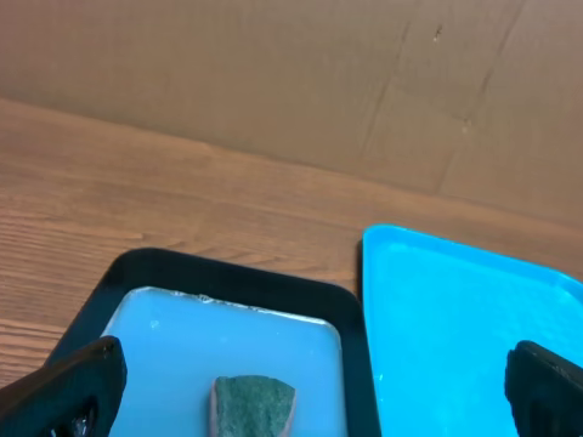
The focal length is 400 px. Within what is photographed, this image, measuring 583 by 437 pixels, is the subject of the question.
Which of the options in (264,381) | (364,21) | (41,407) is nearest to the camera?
(41,407)

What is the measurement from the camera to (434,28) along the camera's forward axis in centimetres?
52.8

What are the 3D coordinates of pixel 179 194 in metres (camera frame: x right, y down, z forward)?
(-0.128, -0.027, 0.461)

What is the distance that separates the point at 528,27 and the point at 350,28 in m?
0.250

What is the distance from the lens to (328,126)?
599 millimetres

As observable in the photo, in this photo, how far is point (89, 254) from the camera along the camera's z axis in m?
0.347

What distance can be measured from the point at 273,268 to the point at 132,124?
35.6cm

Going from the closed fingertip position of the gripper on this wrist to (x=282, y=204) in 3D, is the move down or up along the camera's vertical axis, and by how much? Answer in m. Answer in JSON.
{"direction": "up", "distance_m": 0.051}

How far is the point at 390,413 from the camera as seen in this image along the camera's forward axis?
0.895 ft

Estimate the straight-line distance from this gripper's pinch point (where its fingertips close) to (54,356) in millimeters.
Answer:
197

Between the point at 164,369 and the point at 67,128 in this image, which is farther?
the point at 67,128

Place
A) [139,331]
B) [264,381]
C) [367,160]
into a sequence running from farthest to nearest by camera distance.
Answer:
[367,160], [139,331], [264,381]

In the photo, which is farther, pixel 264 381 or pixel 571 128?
pixel 571 128

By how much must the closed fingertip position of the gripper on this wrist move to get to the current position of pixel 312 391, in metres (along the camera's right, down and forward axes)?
(0.010, 0.087, 0.179)

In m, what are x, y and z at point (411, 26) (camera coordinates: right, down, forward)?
(0.164, -0.263, 0.527)

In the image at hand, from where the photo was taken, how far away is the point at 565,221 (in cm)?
68.0

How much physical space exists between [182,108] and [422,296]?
0.424 metres

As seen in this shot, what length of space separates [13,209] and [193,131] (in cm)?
28.1

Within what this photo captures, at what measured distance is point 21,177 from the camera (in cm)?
42.0

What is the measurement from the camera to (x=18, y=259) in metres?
0.324

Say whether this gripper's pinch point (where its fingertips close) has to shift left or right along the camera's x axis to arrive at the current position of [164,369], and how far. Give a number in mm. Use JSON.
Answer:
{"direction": "left", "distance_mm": 88}

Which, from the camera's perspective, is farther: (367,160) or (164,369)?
(367,160)

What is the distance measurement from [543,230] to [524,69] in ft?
0.864

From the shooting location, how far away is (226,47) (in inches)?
21.49

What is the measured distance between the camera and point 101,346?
0.090 metres

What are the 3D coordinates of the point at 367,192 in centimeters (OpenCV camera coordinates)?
(11.6, -3.9, 59.2)

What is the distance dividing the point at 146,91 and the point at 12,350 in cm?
41.4
